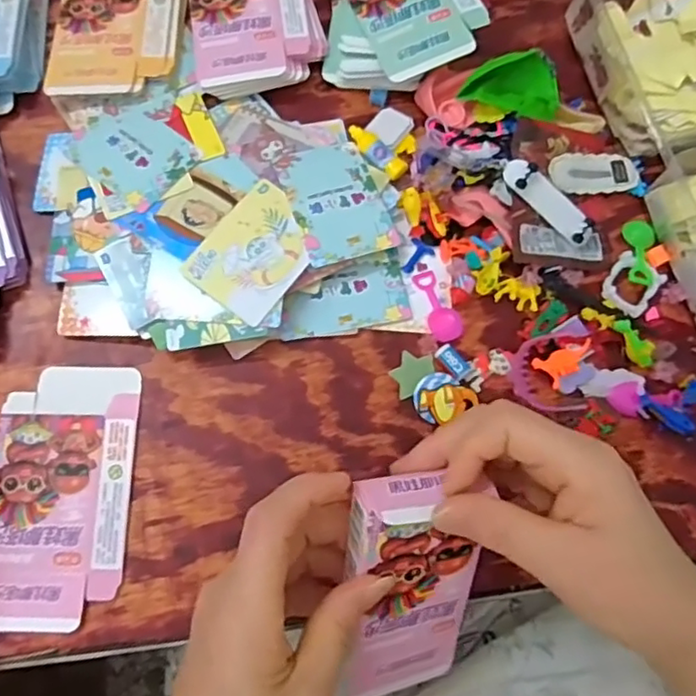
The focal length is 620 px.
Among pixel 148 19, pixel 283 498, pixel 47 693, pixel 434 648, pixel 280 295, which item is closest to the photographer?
pixel 283 498

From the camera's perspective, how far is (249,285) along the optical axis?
38.1 centimetres

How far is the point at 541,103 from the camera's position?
40.6 centimetres

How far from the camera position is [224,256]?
0.384 m

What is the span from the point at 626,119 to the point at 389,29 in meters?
0.174

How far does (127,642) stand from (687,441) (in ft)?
1.168

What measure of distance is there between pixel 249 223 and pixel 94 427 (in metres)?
0.160

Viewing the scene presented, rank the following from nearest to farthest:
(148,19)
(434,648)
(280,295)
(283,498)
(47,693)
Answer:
(283,498) < (434,648) < (280,295) < (148,19) < (47,693)

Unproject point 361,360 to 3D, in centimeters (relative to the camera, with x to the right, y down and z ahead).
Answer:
(0.8, 0.7, 40.5)

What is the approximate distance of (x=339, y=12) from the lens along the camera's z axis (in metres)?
0.439

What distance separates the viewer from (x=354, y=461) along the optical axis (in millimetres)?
390

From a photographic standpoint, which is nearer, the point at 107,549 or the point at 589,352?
the point at 107,549

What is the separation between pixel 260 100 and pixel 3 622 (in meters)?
0.367

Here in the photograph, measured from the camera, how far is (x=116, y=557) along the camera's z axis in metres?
0.365

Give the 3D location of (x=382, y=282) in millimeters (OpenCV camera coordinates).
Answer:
(22, -44, 413)

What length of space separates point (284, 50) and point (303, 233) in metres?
0.142

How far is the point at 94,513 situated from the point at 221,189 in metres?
0.215

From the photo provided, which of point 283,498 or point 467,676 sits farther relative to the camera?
point 467,676

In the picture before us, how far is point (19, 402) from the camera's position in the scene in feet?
1.241

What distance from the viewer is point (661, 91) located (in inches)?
16.82

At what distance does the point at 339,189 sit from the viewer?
410mm

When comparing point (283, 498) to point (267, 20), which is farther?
point (267, 20)

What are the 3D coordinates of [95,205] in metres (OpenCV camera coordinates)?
(-0.169, -0.096, 0.400)
